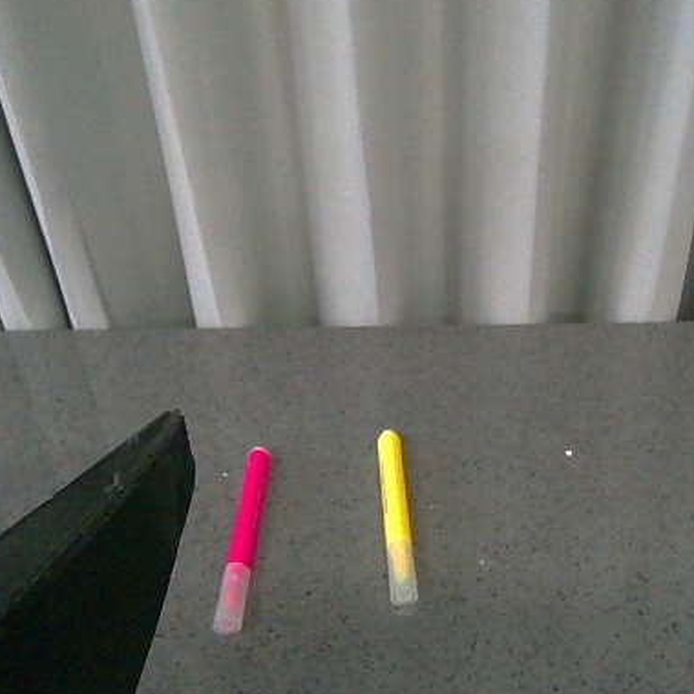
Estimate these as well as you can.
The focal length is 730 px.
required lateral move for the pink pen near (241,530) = Left.
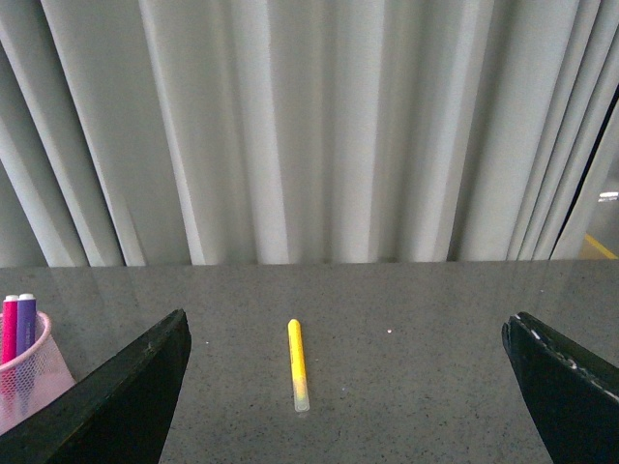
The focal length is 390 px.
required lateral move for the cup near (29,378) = Left.
